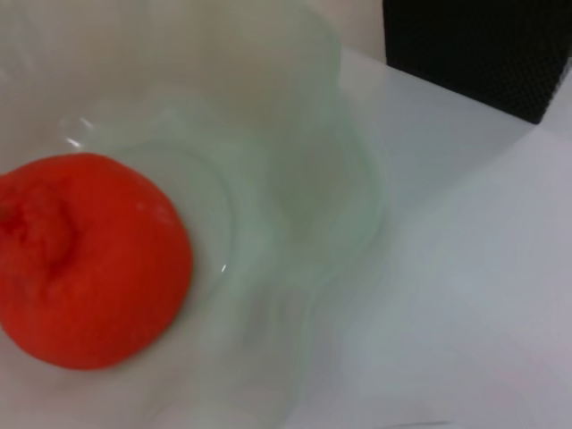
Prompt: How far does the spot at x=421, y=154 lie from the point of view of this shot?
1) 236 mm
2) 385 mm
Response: 1)

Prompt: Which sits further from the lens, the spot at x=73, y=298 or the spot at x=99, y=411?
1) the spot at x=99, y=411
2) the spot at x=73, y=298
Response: 1)

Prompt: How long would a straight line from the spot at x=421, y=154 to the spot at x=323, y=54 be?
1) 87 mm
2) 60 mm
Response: 2)

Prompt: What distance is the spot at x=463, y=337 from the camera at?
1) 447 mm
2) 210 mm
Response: 2)

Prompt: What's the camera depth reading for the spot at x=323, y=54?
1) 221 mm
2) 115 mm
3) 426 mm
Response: 1)

